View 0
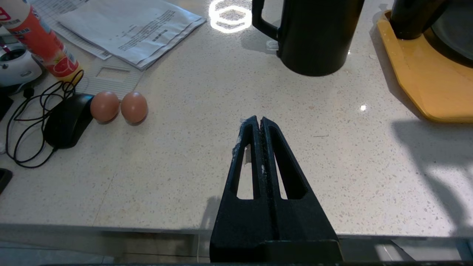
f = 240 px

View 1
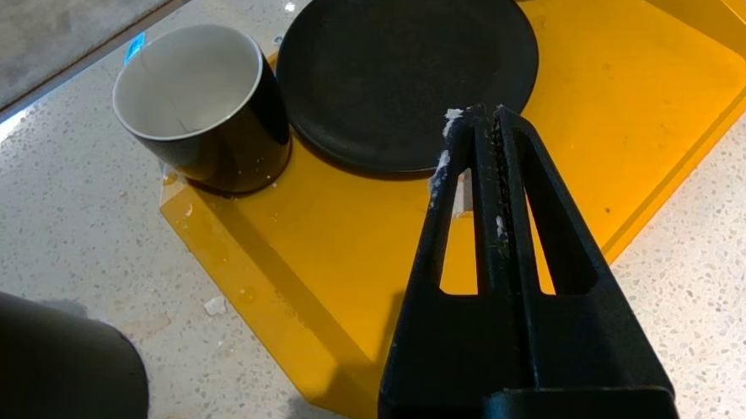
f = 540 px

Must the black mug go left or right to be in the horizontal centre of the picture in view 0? left
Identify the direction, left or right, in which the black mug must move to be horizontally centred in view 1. right
